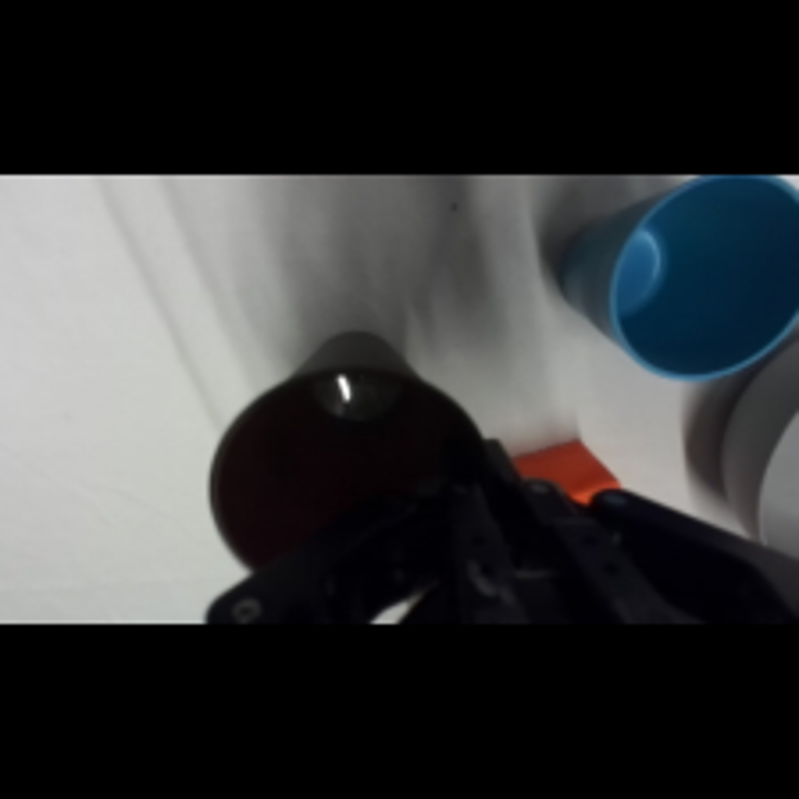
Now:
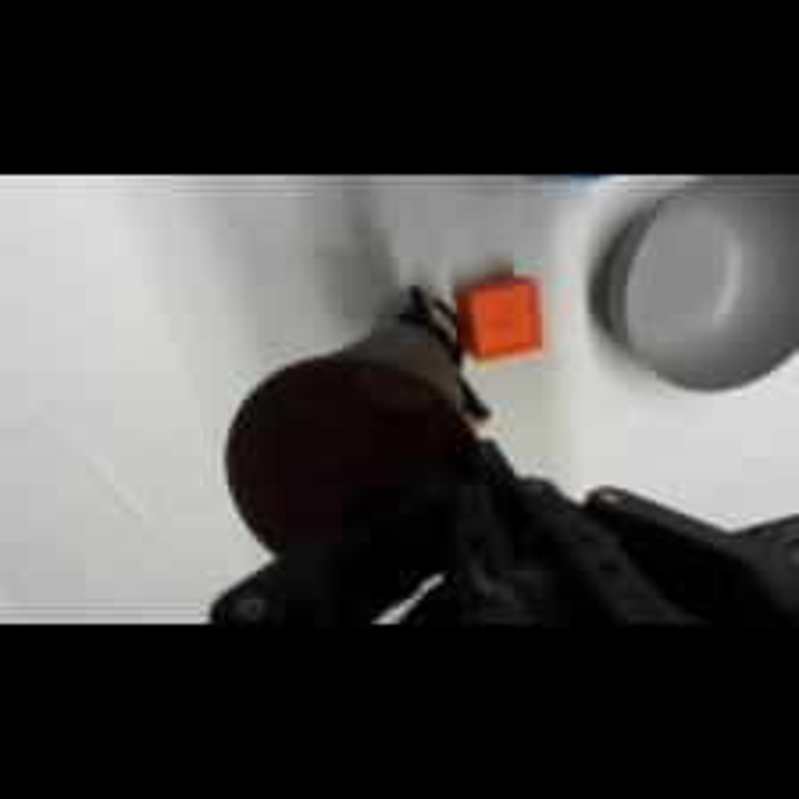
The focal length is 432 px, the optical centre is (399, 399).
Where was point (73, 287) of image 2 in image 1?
[36, 506]
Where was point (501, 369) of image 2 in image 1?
hidden
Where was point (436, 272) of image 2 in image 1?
hidden
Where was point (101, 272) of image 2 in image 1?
[64, 488]
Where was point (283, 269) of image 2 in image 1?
hidden
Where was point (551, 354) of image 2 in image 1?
hidden
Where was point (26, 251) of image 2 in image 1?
out of view
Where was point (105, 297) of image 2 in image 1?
[73, 514]
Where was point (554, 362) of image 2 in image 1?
hidden
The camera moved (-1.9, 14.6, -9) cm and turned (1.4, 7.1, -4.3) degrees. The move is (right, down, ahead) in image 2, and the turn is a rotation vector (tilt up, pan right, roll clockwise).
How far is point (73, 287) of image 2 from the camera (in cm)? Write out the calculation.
In image 1: (36, 506)
Lens distortion: small
Corrected for the turn = (36, 506) rotated by (-1.4, -7.1, 4.3) degrees = (-78, 498)
Disparity in y = 498 − 287 = 211 px
Pixels from centre = 498 − 399 = 99 px
Depth = (focal length × move down − pixels from centre × move ahead) / disparity = (432 × 14.6 − 99 × (-9)) / 211 = (6307.2 − (-891)) / 211 = 7198.2 / 211 = 34.1 cm
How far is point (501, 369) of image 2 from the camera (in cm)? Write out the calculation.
In image 1: hidden, so can't triangulate
Depth ≈ 39.5 cm
